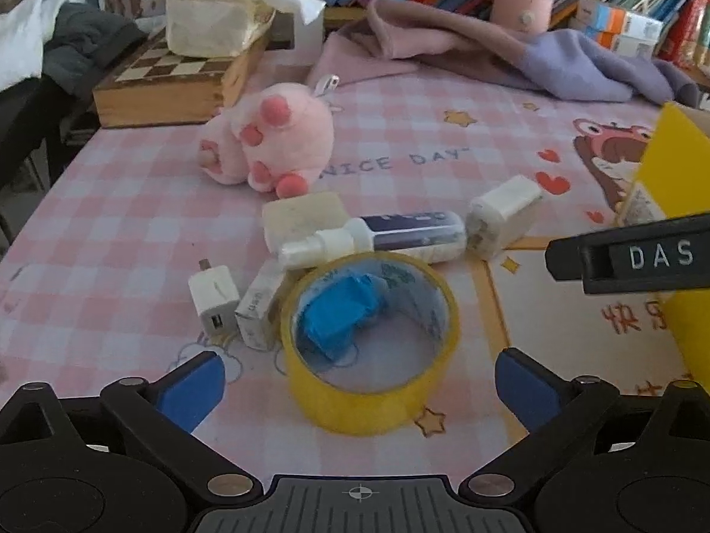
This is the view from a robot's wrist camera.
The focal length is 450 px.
The yellow tape roll is how far from the camera?
(A) 34.1 cm
(B) 24.3 cm
(C) 17.4 cm
(D) 12.4 cm
B
Identify whichever of the pink plush toy and the small USB charger lies farther from the camera.
(A) the small USB charger
(B) the pink plush toy
B
Can you tell how far the pale flat bar is from the camera?
(A) 58.7 cm
(B) 27.6 cm
(C) 124.8 cm
B
